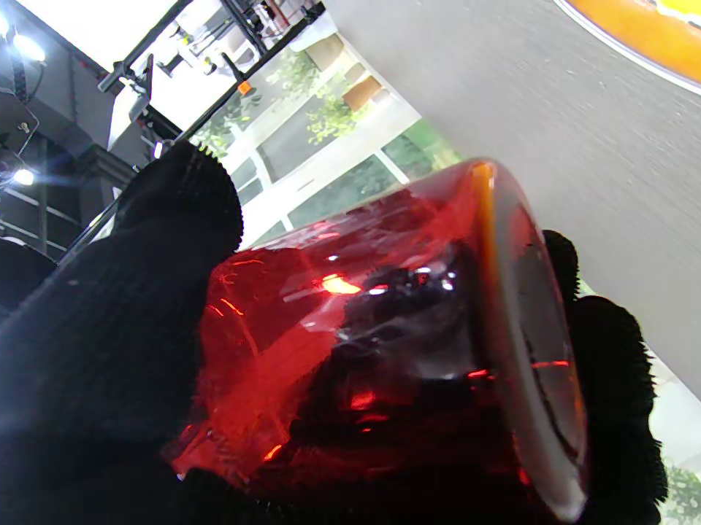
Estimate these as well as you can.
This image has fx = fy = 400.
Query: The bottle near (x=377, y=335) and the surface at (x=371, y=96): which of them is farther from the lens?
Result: the surface at (x=371, y=96)
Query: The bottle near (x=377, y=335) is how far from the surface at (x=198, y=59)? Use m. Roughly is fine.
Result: about 2.40 m
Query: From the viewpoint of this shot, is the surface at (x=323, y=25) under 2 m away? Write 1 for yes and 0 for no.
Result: 1
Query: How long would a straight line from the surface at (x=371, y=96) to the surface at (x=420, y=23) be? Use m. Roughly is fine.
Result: about 0.41 m
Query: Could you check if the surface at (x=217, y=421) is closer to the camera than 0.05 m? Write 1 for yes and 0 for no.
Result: 0
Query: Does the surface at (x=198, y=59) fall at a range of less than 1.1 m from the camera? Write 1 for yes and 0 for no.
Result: 0
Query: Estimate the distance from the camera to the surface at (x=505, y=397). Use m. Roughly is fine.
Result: about 0.07 m
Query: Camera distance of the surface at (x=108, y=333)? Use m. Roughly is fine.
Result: about 0.06 m
